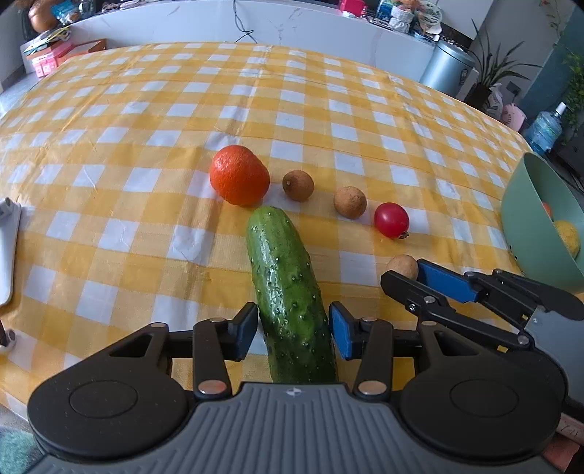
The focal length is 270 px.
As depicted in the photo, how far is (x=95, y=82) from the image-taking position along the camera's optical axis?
286 millimetres

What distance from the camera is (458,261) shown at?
0.741 ft

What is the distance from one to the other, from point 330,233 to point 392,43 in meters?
1.680

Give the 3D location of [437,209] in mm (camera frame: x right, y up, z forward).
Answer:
(149, 36, 255)

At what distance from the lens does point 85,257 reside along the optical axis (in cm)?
16.5

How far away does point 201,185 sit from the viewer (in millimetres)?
216

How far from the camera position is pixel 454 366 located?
0.199 feet

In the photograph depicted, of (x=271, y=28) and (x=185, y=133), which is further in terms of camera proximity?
(x=271, y=28)

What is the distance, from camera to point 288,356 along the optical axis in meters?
0.123

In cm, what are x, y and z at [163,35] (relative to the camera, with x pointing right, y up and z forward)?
(-79.6, 127.8, 116.4)

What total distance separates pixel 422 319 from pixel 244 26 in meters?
1.705

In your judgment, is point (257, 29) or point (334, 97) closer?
point (334, 97)

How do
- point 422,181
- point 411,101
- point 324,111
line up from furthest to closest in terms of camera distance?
point 411,101 > point 324,111 > point 422,181

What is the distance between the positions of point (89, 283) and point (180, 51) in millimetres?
414

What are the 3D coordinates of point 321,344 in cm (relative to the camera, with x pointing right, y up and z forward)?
(1.4, -5.0, 12.8)

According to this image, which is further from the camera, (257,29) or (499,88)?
(499,88)

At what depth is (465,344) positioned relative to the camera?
0.072 metres

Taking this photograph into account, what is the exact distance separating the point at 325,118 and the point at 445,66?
56.82 inches

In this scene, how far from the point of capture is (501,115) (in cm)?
154.2

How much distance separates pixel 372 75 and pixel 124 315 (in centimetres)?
49.9

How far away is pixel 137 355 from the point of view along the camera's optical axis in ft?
0.247

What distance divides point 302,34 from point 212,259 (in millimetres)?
1622

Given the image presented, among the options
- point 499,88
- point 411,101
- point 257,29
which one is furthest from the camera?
point 499,88
